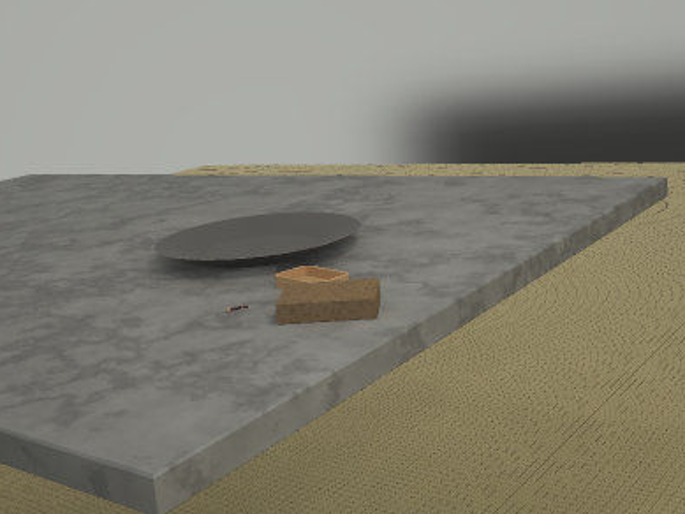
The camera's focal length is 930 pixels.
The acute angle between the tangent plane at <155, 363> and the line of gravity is 90°.
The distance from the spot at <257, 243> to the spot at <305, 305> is 35cm.
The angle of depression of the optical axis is 14°.
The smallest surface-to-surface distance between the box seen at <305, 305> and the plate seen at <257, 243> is 12cm.
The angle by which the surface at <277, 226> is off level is 19°.
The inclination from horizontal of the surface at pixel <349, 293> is 2°.
